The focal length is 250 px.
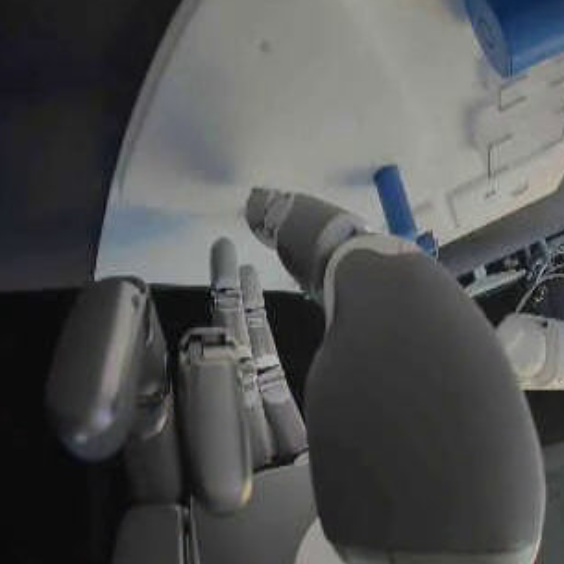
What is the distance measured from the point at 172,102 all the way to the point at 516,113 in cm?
17.3

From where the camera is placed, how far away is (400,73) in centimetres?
9.1

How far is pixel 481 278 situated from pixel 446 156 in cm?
165.7

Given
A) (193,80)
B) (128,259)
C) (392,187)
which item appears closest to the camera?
(193,80)

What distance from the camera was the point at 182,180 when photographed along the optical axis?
0.112m

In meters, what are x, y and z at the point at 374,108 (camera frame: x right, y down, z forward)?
(0.042, -0.068, 0.104)

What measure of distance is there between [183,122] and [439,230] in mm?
273

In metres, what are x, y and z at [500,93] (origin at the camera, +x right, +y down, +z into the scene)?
(0.108, -0.084, 0.084)

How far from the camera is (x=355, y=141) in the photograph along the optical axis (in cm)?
11.9

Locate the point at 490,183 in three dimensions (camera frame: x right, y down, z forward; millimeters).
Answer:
(184, -78, 169)

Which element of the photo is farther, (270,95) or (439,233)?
(439,233)

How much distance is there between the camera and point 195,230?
0.172 meters

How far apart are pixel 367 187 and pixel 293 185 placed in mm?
53

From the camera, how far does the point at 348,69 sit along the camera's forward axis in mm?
86

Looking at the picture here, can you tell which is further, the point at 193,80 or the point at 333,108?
the point at 333,108

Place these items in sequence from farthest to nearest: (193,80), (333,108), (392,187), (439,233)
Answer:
(439,233) > (392,187) > (333,108) > (193,80)

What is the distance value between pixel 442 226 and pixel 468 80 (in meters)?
0.180

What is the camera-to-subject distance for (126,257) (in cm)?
17.5

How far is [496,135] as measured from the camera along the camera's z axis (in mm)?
105

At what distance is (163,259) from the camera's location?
0.634 ft

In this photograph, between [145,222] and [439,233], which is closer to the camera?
[145,222]

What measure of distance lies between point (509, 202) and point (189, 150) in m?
0.336

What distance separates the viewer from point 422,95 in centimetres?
10.2
